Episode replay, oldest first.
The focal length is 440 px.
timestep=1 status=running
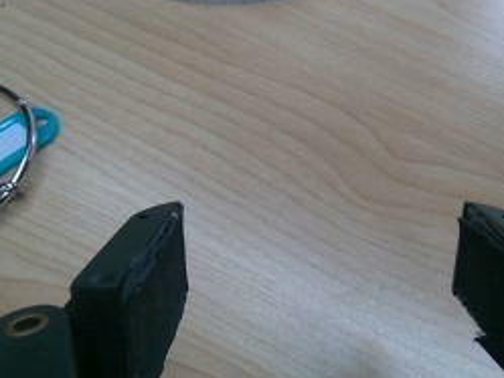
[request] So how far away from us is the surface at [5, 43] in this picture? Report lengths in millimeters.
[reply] 220 millimetres
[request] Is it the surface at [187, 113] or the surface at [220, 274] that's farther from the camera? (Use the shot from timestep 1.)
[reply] the surface at [187, 113]
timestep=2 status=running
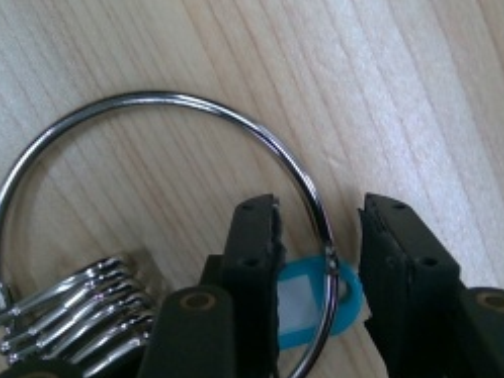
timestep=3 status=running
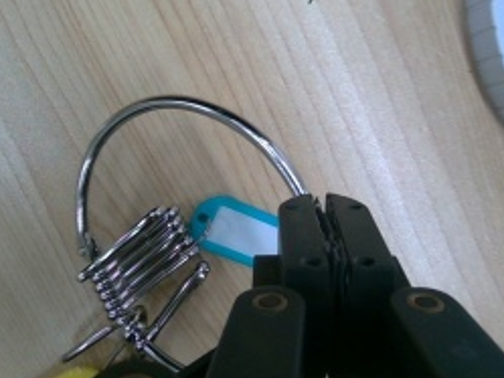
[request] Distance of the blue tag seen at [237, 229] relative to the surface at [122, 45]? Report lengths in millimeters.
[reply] 77 millimetres
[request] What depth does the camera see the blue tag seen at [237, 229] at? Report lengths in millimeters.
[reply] 166 millimetres
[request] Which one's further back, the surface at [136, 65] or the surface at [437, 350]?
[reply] the surface at [136, 65]
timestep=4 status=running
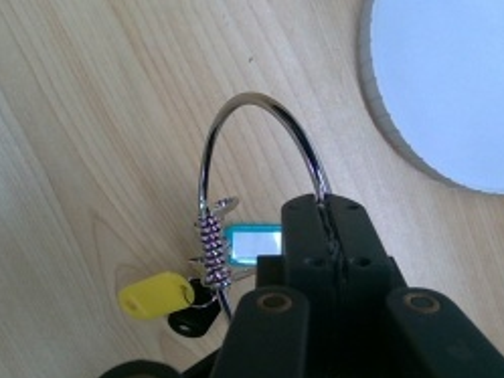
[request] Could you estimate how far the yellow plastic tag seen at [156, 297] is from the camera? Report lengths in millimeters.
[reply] 217 millimetres
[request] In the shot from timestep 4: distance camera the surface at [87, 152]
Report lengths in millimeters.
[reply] 228 millimetres
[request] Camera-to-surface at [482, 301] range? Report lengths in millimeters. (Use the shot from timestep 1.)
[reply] 85 millimetres
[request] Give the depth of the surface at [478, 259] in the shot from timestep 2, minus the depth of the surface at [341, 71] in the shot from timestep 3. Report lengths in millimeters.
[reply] -52 millimetres
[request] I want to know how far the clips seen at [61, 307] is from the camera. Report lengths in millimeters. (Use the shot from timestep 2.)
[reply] 106 millimetres
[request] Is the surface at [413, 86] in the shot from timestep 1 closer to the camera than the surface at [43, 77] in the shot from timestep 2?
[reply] no
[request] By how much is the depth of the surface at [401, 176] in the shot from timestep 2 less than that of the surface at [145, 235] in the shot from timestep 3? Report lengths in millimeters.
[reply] 54 millimetres
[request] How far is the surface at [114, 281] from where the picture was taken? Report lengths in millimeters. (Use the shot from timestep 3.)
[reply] 164 millimetres
